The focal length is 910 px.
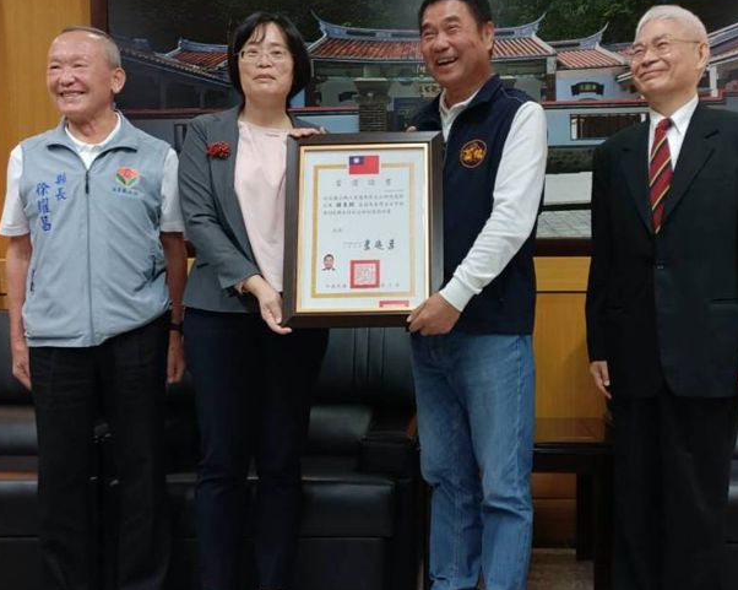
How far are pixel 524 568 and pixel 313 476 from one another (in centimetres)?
65

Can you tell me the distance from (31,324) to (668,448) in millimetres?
1568

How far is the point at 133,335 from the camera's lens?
2.28 meters

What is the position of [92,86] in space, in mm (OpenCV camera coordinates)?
(-688, -519, 2280)

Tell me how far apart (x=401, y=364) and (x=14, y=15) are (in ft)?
6.41

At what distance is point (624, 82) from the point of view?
320 cm

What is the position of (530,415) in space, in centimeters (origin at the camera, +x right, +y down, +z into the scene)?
(39, 29, 219)

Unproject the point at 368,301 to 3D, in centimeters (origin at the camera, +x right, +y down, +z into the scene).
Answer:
(0, 1, 212)

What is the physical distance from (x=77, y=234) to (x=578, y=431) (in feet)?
5.05

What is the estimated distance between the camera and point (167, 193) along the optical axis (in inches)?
92.0

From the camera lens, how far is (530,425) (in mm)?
2198

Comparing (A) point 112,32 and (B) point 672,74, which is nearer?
(B) point 672,74

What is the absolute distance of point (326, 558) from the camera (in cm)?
251

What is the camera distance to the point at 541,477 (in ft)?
10.7

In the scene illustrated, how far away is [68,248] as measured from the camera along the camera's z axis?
2252mm

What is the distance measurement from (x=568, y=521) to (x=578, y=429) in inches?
24.0

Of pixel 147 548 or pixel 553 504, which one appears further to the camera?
pixel 553 504

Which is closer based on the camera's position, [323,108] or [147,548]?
[147,548]

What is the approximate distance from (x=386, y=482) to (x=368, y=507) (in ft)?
0.28

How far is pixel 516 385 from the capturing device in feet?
7.07

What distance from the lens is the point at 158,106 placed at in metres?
3.37
